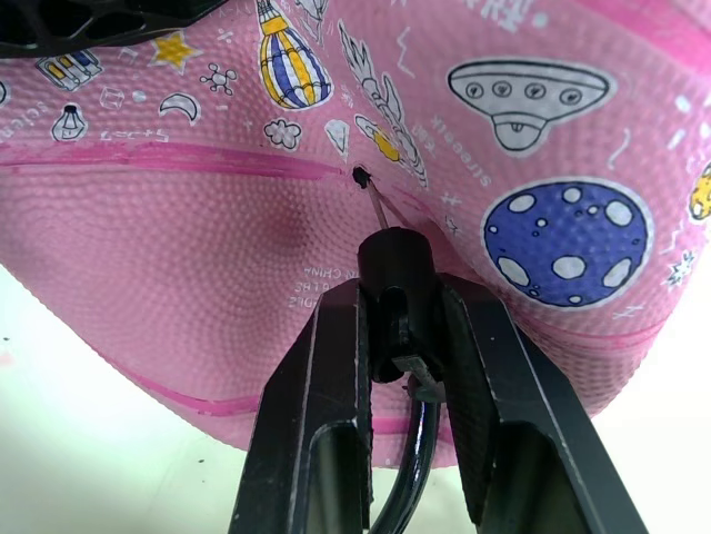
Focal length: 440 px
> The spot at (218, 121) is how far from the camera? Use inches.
3.9 inches, roughly.
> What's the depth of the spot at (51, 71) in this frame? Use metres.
Depth: 0.090 metres.
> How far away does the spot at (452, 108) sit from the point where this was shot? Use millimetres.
I'd estimate 62 millimetres.
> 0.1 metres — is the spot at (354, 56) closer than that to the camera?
yes
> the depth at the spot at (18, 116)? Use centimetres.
Approximately 9.0 centimetres.
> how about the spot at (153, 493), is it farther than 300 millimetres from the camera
no
